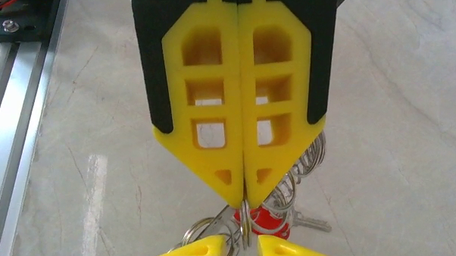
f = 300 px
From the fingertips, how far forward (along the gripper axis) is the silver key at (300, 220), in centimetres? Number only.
12.7
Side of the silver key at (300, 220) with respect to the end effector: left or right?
right
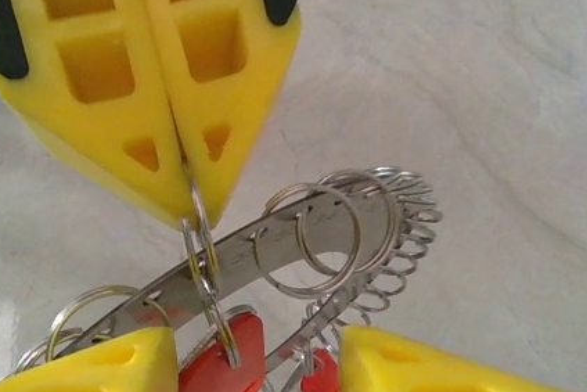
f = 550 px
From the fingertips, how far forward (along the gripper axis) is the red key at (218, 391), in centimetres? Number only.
0.7
